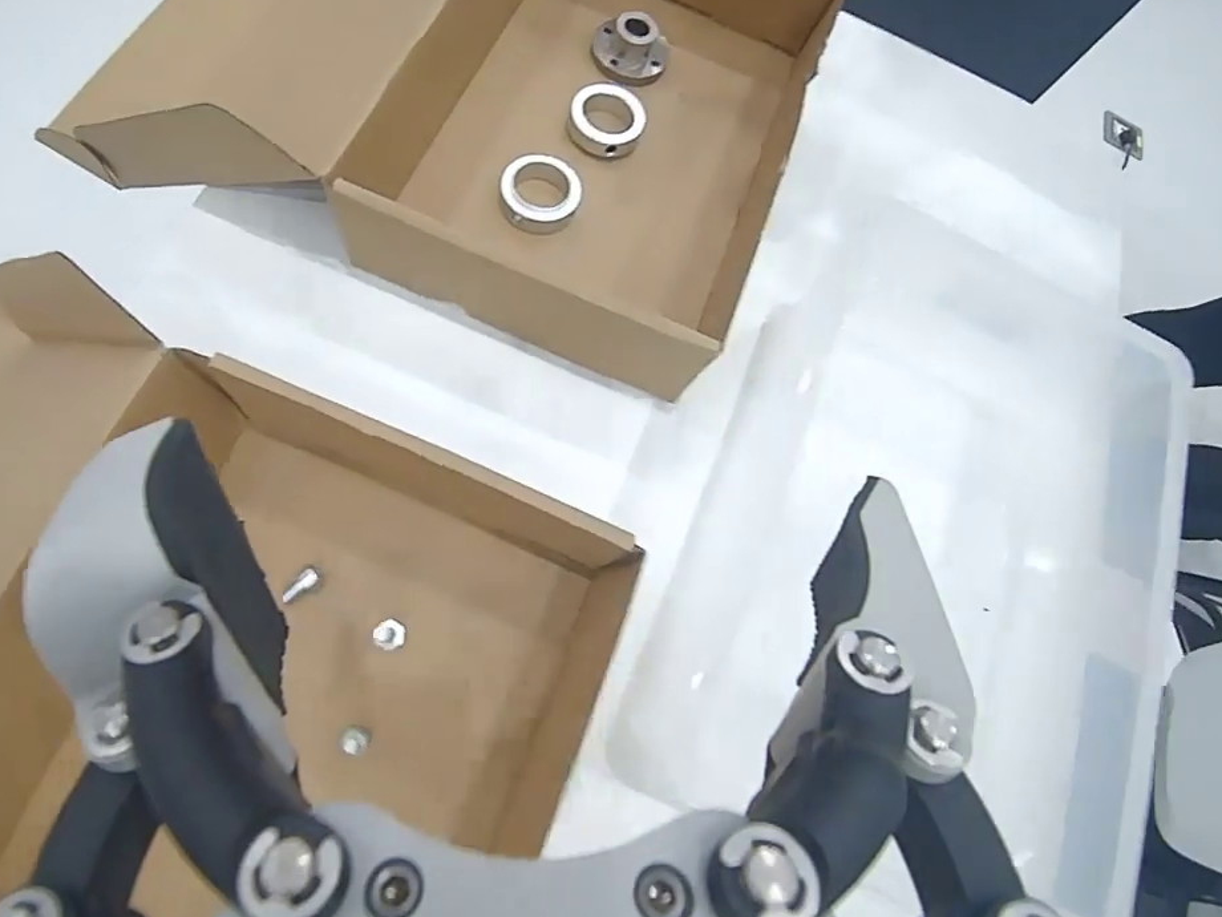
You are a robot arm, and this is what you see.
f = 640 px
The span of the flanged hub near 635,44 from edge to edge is 4.6 cm.
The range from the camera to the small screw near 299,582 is 31.3 cm.
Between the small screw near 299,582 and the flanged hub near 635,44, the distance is 40.4 cm.
